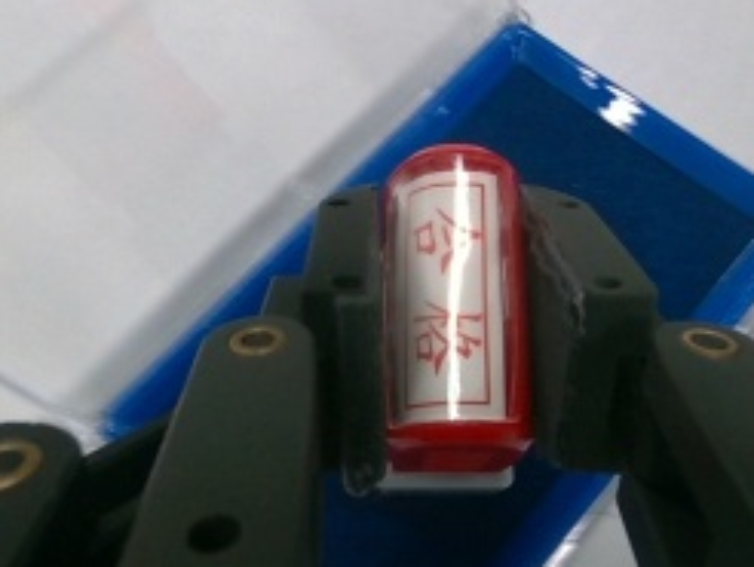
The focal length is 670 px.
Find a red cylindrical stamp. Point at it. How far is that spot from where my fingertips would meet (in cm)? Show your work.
Where the fingertips would meet: at (431, 277), depth ≈ 10.8 cm
Red cylindrical stamp: at (452, 206), depth ≈ 10.4 cm
Ahead = object depth − fingertip depth = 10.4 − 10.8 = -0.4 cm
Right of the fingertips ≈ 0.3 cm
Down from the fingertips ≈ -1.1 cm
Distance = √(ahead² + right² + down²) = √((-0.4)² + 0.3² + (-1.1)²) = 1.2 cm
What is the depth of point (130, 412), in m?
0.133
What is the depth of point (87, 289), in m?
0.162
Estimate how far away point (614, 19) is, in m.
0.178
